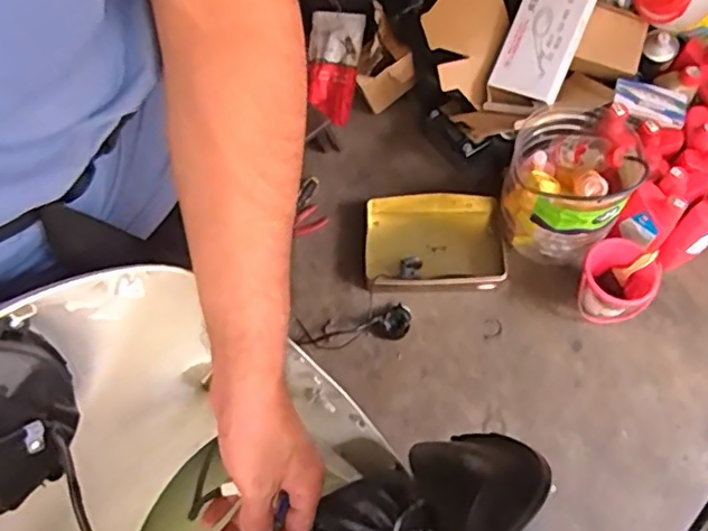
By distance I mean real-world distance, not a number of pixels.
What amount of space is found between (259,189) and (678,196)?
1.155 metres

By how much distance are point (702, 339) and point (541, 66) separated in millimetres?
749

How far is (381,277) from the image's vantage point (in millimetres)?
1409

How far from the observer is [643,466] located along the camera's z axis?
1.223 meters

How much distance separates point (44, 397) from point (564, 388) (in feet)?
3.471

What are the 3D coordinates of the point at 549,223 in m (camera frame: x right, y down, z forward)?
(0.401, -0.085, 1.256)

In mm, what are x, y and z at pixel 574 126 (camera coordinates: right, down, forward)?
(479, -300, 1330)

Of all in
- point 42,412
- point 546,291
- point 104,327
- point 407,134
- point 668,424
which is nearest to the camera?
point 42,412

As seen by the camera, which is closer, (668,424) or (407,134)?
(668,424)

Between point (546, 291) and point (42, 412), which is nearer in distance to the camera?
point (42, 412)

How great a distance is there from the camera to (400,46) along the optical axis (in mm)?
1571

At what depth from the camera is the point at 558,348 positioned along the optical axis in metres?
1.347

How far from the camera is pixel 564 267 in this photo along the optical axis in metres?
1.416

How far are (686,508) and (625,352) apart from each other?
13.13 inches

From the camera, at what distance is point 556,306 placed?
4.580 feet

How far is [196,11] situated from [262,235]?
13.1 centimetres

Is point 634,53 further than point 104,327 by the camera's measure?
Yes

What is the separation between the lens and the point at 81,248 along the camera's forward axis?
1.415 ft

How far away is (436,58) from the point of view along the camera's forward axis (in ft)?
4.929

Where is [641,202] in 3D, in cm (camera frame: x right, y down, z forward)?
(61.8, -13.5, 130.2)

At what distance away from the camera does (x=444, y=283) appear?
1.417 m

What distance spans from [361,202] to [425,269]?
0.797 feet

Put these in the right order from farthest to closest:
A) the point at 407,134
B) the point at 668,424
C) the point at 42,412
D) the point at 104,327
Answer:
1. the point at 407,134
2. the point at 668,424
3. the point at 104,327
4. the point at 42,412
